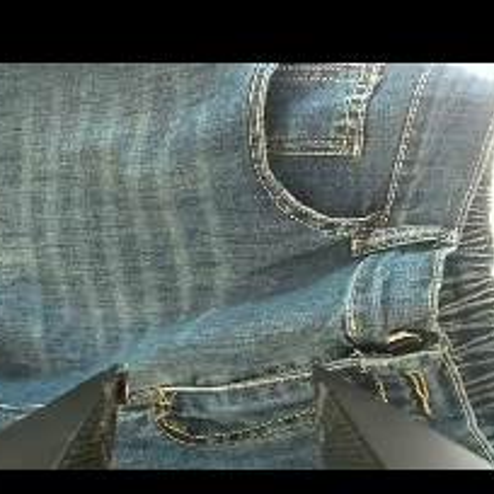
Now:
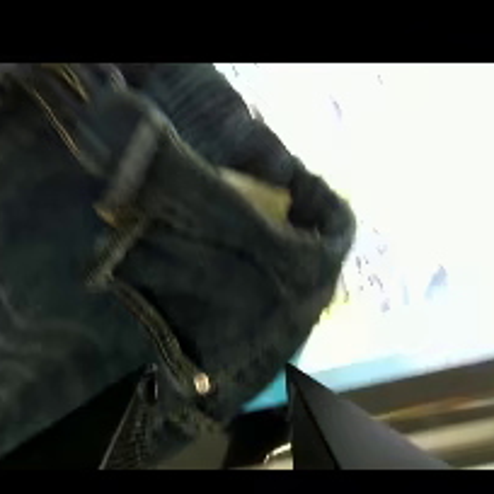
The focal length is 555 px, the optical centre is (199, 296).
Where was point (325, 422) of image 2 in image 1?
on the gripper
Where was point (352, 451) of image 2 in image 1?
on the gripper
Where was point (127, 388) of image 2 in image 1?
on the gripper
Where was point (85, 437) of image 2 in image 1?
on the gripper
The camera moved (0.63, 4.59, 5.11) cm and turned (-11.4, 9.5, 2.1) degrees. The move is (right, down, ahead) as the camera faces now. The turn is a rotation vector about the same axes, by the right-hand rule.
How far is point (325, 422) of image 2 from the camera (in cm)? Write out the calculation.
Match in image 1: it moves with the camera, so can't triangulate
Depth ~ 14.0 cm
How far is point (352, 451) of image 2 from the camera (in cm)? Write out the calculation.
Match in image 1: it moves with the camera, so can't triangulate
Depth ~ 12.4 cm
